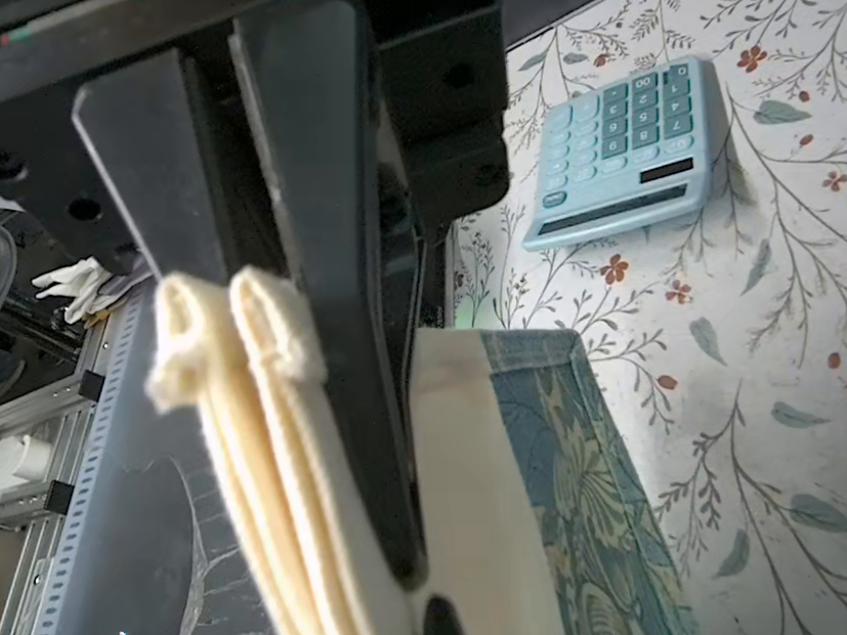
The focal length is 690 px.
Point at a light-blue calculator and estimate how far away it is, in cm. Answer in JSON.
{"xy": [632, 140], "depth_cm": 47.4}
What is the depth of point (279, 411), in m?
0.075
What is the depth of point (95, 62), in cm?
10.7
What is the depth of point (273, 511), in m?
0.074
